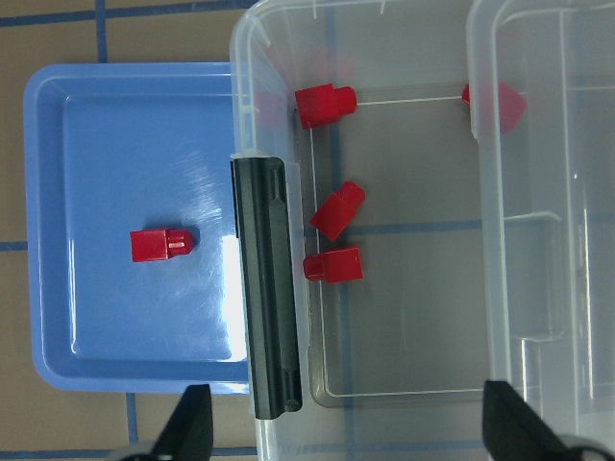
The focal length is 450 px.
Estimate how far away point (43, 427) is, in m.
0.49
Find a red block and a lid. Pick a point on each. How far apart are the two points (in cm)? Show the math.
Red block: at (338, 264), depth ≈ 42.6 cm
Lid: at (129, 141), depth ≈ 46.7 cm
Offset across the image ≈ 25.1 cm
Depth offset = 46.7 - 42.6 = 4.1 cm
Distance = √(offset across the image² + depth offset²) = √(25.1² + 4.1²) = 25.4 cm
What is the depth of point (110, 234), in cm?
47.5
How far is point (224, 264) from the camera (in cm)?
47.2
